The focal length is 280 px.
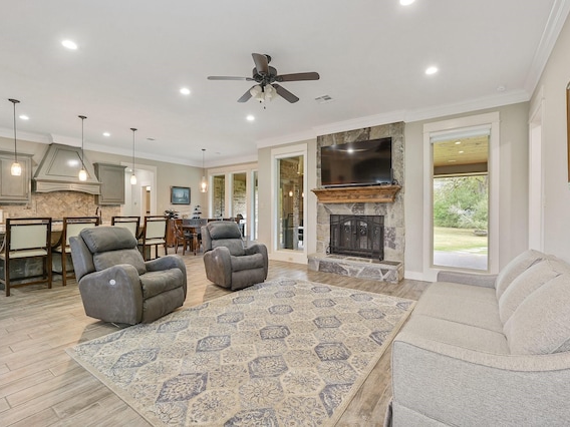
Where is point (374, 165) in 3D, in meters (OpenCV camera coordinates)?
(1.62, -0.86, 5.14)

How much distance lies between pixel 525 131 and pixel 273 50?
3.64 metres

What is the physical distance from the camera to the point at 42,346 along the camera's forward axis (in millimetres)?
2418

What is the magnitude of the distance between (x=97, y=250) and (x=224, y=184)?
6.79 meters

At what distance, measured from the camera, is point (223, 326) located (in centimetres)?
283

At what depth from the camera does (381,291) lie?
4112 mm

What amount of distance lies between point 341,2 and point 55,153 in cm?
678

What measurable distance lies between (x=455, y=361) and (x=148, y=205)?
11060mm

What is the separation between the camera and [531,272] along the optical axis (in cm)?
194

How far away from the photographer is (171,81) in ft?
12.0

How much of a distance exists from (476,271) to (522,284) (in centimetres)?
354

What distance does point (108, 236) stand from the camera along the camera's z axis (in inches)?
123

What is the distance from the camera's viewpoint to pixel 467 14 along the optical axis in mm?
2433

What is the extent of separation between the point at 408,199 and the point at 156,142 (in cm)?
594

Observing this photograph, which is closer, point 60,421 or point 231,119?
point 60,421

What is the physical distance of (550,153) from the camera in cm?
274

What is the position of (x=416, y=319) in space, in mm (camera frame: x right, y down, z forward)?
(920, 738, 1989)

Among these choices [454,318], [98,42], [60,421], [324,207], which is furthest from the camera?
[324,207]

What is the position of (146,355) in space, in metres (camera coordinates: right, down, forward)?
(-1.10, 1.13, 2.25)

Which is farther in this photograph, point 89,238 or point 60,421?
point 89,238

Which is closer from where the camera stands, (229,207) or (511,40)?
(511,40)

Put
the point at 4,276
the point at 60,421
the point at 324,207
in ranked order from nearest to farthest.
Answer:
the point at 60,421 → the point at 4,276 → the point at 324,207

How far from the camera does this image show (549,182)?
9.12 feet
